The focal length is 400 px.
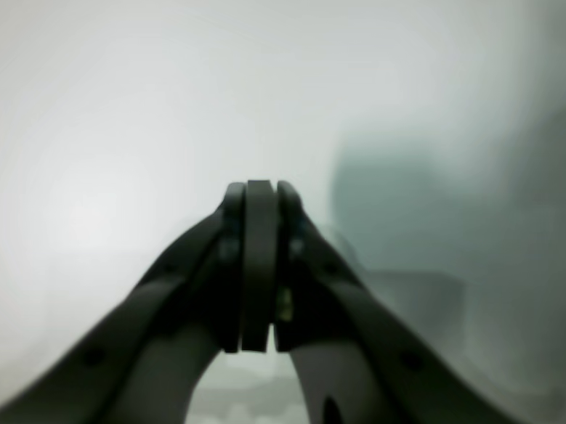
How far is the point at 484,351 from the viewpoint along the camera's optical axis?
8.44 inches

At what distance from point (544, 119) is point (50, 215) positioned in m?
0.257

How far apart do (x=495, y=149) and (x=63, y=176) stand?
0.221 meters

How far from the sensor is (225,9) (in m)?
0.194

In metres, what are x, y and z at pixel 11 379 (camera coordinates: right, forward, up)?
(-0.158, 0.217, -0.097)

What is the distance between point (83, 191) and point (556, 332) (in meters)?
0.260

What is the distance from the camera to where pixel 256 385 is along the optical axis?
0.219 m

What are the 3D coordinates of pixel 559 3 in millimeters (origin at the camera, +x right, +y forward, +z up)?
(130, 195, 98)

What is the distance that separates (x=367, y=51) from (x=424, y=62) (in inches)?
1.11

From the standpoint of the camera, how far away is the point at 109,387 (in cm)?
5.5

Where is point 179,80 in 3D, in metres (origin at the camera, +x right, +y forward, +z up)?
(-0.052, 0.197, 0.065)

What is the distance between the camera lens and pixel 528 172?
20.3 centimetres

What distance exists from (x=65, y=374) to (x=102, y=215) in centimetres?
16.1

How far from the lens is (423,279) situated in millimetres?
210

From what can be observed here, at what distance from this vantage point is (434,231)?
20.7cm

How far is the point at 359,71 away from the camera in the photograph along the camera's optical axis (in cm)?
19.8

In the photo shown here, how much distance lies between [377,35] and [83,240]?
7.21 inches

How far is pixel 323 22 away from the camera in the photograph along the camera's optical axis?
19.5 cm
